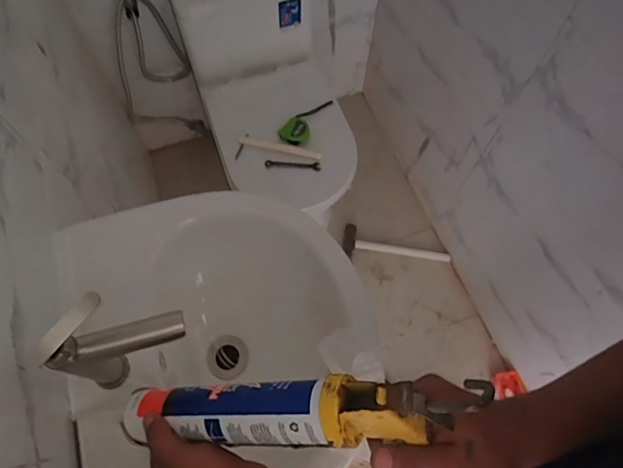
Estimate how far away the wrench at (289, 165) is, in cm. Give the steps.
Edge pixels: (264, 164), (320, 166)
Real size across the line of sight ≈ 14.1 cm
Size in the image = √((320 - 264)² + (166 - 164)²) = 56 px
Focal length ≈ 460 px
Depth = focal length × real size / size in the image = 460 × 14.1 / 56 = 115.8 cm
